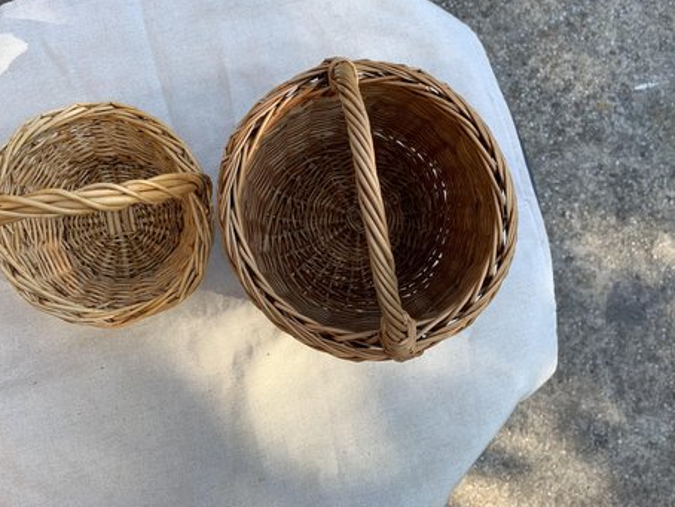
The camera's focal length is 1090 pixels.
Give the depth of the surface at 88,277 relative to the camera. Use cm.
Its depth is about 117.4cm.

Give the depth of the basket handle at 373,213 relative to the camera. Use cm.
Its depth is about 94.1cm.

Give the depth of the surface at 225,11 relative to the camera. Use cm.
Its depth is about 120.8cm.

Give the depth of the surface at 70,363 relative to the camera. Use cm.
Its depth is about 116.3cm.

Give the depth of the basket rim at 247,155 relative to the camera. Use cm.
Its depth is about 100.9cm.

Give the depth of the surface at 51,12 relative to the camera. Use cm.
Its depth is about 119.8cm.

